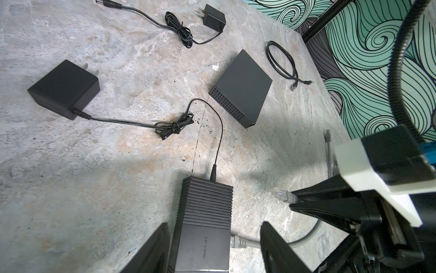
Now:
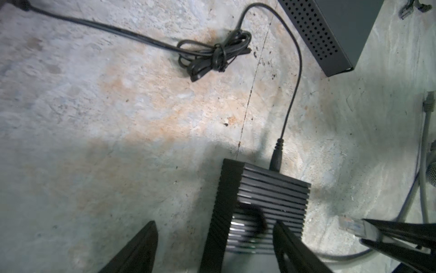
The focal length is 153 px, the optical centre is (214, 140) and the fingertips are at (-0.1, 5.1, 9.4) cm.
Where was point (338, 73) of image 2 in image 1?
[249, 126]
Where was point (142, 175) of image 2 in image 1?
[136, 190]
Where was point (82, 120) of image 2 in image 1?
[106, 163]
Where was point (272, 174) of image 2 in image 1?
[208, 181]
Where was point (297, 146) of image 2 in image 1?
[231, 169]
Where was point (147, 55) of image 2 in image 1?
[139, 129]
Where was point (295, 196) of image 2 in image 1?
[224, 193]
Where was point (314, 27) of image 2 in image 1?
[229, 105]
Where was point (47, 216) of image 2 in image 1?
[86, 213]
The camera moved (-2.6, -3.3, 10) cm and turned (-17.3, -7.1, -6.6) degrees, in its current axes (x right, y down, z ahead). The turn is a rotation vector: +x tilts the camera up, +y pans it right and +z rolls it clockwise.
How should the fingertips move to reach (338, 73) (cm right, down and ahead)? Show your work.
Match in image 1: (249, 126)
Lens distortion: small
With the camera's turn undone = (249, 126) rotated by (17.3, 7.1, 6.6) degrees = (278, 81)
Disparity in x = 278 - 338 = -60 px
Pixels from centre = 278 - 214 = 64 px
Depth = (focal length · move right - pixels from centre · move ahead) / disparity = (153 · (-2.6) - 64 · 10) / (-60) = (-397.8 - 640) / (-60) = -1037.8 / (-60) = 17.3 cm
Right of the camera ≈ 14.0 cm
Down from the camera ≈ -7.1 cm
Offset = (right, down, depth) - fingertips = (14.0, -7.1, 17.3) - (-0.1, 5.1, 9.4) = (14.1, -12.2, 7.9) cm
Would the fingertips close on that exact spot? no
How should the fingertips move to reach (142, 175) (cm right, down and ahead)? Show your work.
Match in image 1: (136, 190)
Lens distortion: small, but non-square pixels can throw off triangulation
Depth by eye ≈ 9.6 cm
Right of the camera = (x - centre x) · depth / focal length = (142 - 214) · 9.6 / 153 = -4.5 cm
Down from the camera = (y - centre y) · depth / focal length = (175 - 140) · 9.6 / 153 = 2.2 cm
Offset = (right, down, depth) - fingertips = (-4.5, 2.2, 9.6) - (-0.1, 5.1, 9.4) = (-4.4, -2.9, 0.2) cm
Would the fingertips close on that exact spot? no
